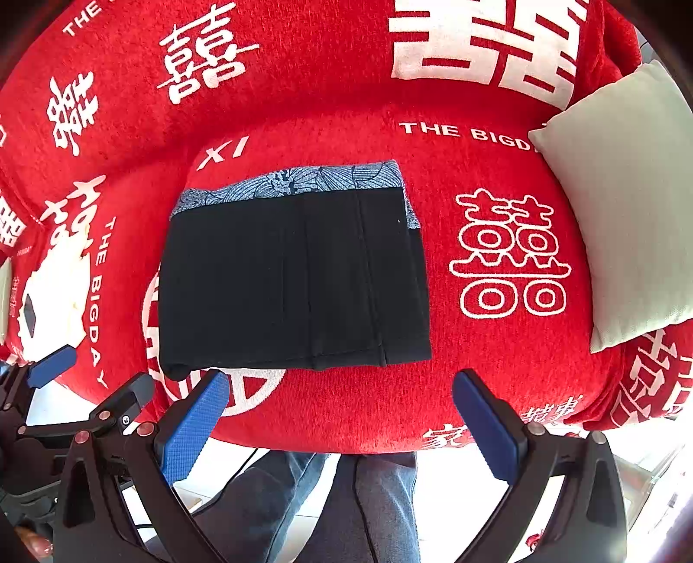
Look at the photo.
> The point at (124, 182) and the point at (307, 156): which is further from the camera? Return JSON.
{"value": "point at (124, 182)"}
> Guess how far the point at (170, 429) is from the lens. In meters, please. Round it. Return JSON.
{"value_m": 0.07}
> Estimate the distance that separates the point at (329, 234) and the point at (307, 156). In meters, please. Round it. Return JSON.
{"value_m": 0.18}
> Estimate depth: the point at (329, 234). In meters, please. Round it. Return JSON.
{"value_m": 0.24}
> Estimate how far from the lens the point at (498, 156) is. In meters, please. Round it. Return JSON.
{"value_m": 0.30}
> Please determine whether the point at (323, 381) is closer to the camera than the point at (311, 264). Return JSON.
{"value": false}
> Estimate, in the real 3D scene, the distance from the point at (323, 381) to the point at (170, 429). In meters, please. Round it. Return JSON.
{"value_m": 0.22}
